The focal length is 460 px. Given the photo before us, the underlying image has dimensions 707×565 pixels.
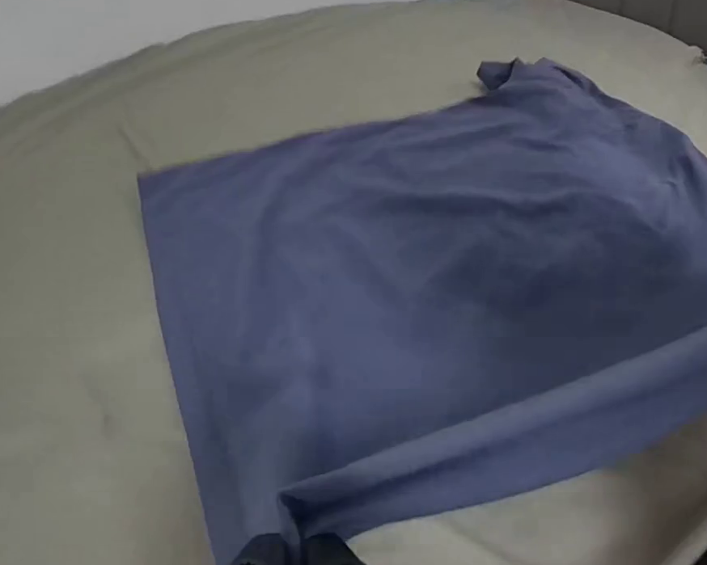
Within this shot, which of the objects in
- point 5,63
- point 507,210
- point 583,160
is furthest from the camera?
point 5,63

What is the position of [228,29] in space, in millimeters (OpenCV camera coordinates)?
(-254, -564, 894)

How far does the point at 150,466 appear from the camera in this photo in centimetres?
24.0

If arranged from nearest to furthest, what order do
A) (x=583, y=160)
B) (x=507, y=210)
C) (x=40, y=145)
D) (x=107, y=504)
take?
1. (x=107, y=504)
2. (x=507, y=210)
3. (x=583, y=160)
4. (x=40, y=145)

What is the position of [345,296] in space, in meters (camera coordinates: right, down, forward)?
(-0.005, 0.010, 0.326)

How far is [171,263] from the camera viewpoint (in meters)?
0.360

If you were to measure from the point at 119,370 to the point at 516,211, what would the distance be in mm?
347

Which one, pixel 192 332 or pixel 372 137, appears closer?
pixel 192 332

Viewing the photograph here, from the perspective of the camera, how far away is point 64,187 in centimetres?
46.5

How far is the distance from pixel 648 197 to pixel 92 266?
538 mm

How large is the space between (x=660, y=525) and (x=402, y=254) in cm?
26.8

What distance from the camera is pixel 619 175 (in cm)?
43.8

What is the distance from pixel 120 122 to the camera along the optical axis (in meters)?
0.578

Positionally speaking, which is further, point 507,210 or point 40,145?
point 40,145

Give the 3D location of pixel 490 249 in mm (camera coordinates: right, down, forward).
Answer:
(109, -28, 357)

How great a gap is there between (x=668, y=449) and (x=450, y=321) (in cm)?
17.7

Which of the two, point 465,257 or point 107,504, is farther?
point 465,257

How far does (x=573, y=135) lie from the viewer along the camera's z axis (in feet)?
1.623

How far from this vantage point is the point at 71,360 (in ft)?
0.965

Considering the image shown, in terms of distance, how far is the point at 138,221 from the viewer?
0.404 meters

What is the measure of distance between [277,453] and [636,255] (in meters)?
0.331

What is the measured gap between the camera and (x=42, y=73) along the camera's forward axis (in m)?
0.860

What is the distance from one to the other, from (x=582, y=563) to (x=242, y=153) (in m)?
0.466
